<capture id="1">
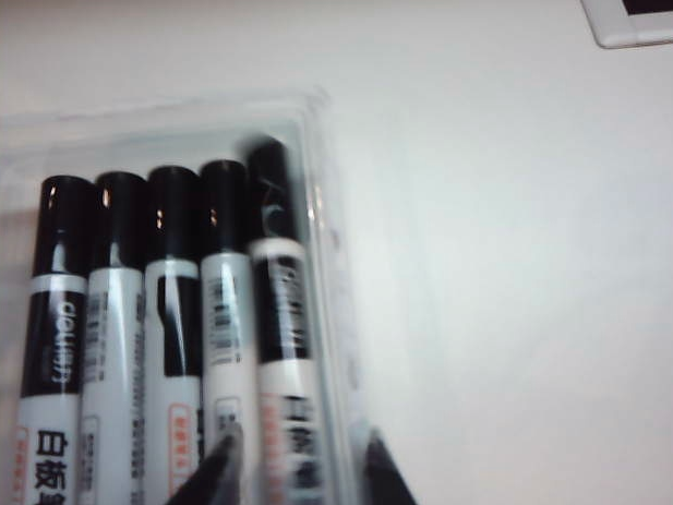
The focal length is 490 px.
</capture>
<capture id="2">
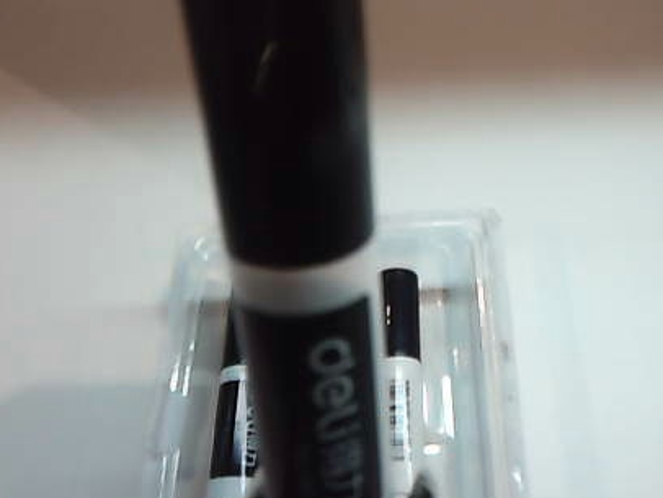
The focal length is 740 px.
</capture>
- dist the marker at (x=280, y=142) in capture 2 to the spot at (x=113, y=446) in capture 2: 8 inches
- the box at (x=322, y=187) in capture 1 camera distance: 7 inches
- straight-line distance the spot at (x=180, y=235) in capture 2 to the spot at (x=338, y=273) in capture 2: 9 inches
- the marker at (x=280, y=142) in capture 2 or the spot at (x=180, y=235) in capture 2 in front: The marker at (x=280, y=142) in capture 2
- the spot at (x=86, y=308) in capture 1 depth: 5 inches
